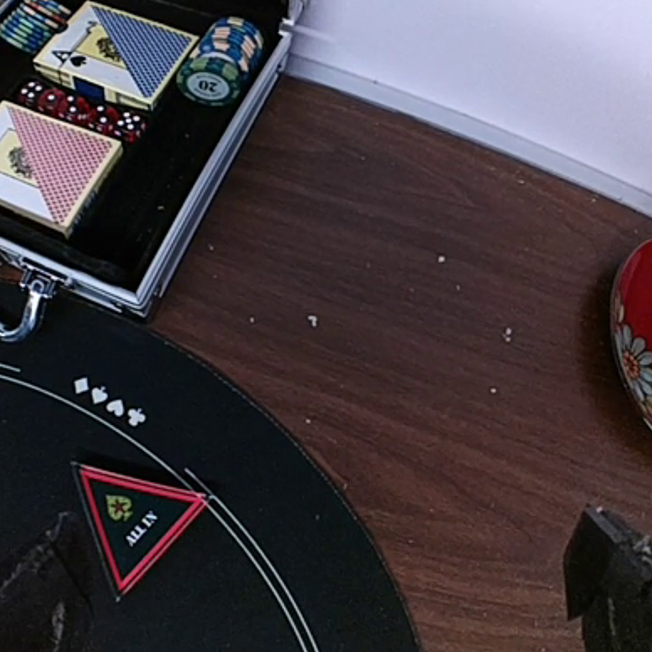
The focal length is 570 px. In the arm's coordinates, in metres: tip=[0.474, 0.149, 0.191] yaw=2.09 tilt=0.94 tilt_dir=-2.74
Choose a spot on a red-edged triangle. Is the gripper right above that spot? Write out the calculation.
Red-edged triangle: at (140, 516)
Going straight down, the gripper lands at: (277, 551)
Error right in the image ≈ -0.065 m
Error up in the image ≈ 0.013 m
Image right, in the arm's axes = (cos(yaw), sin(yaw)) = (cos(2.09), sin(2.09)) = (-0.496, 0.868)
Image up, in the arm's axes = (-sin(yaw), cos(yaw)) = (-0.868, -0.496)
Move = error right × image right + error up × image up = -0.065 × (-0.496, 0.868) + 0.013 × (-0.868, -0.496) = (0.021, -0.063) m
Target = tip + move = (0.474, 0.149) + (0.021, -0.063) = (0.495, 0.086) m
Distance to move = √(0.021² + (-0.063)²) = 0.066 m
Lined up (within 0.02 m)? 0.066 ≥ 0.02, so no
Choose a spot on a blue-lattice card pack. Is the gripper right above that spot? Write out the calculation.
Blue-lattice card pack: at (118, 56)
Going straight down, the gripper lands at: (277, 551)
Error right in the image ≈ -0.113 m
Error up in the image ≈ 0.274 m
Image right, in the arm's axes = (cos(yaw), sin(yaw)) = (cos(2.09), sin(2.09)) = (-0.496, 0.868)
Image up, in the arm's axes = (-sin(yaw), cos(yaw)) = (-0.868, -0.496)
Move = error right × image right + error up × image up = -0.113 × (-0.496, 0.868) + 0.274 × (-0.868, -0.496) = (-0.182, -0.234) m
Target = tip + move = (0.474, 0.149) + (-0.182, -0.234) = (0.292, -0.085) m
Distance to move = √((-0.182)² + (-0.234)²) = 0.296 m
Lined up (within 0.02 m)? 0.296 ≥ 0.02, so no
